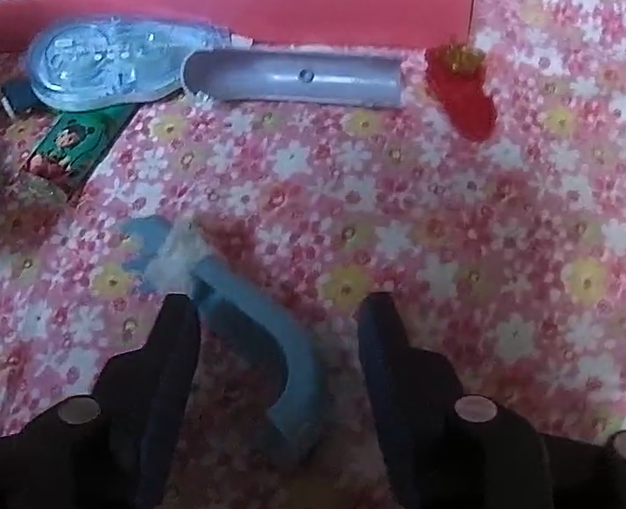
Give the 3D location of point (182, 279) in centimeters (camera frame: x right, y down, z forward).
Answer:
(-3.2, 0.7, 13.1)

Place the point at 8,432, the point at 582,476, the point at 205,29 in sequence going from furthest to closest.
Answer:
the point at 205,29 → the point at 8,432 → the point at 582,476

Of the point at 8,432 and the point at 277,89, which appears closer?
the point at 8,432

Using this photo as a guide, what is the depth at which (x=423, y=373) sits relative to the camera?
93mm

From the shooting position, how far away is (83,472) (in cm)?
6.8

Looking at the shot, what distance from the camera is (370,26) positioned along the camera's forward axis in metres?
0.185

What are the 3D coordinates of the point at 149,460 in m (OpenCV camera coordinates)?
(-0.024, 0.032, 0.075)

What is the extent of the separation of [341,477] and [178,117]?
132 mm

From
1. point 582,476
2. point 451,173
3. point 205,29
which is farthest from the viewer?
point 205,29

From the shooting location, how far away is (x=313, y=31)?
7.50 inches

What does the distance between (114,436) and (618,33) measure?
0.212 meters

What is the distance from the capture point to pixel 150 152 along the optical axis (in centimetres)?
17.8

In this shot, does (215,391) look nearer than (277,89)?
Yes

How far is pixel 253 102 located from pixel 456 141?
0.072 metres

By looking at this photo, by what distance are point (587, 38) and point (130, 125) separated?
0.590ft

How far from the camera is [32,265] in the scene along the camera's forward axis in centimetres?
15.7

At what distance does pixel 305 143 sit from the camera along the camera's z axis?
0.173 meters

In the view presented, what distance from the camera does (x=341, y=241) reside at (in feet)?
0.500

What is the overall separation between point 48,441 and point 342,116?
5.50 inches

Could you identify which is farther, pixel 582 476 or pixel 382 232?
pixel 382 232

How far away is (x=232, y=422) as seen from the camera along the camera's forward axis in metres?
0.128

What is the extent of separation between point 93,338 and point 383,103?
12.0 cm

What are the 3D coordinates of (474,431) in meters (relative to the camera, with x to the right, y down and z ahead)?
(0.025, 0.028, 0.077)
